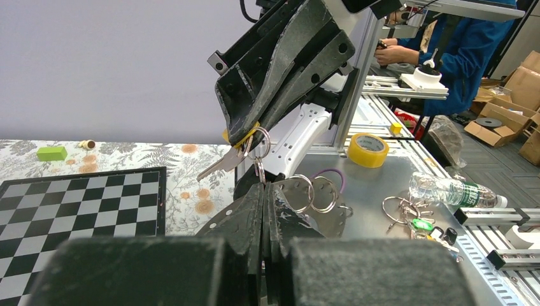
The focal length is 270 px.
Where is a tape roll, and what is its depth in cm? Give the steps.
Pixel: (368, 146)
Opposite edges: (350, 144), (386, 157)
Size in pixels = √((386 - 350)² + (157 - 144)²) = 38 px
Actual size ≈ 10.0 cm
Depth = focal length · actual size / size in pixels = 270 · 10.0 / 38 = 71.1 cm
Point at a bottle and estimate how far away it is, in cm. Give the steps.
Pixel: (460, 194)
Opposite edges: (410, 183), (507, 203)
Size in pixels = √((507 - 410)² + (203 - 183)²) = 99 px
Actual size ≈ 22.7 cm
Depth = focal length · actual size / size in pixels = 270 · 22.7 / 99 = 61.9 cm
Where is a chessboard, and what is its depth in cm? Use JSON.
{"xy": [56, 208], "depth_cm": 51.7}
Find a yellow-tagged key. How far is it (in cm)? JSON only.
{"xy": [252, 132], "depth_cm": 16.2}
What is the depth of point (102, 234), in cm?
48.3
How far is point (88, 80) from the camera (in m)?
0.651
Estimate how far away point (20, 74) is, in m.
0.626
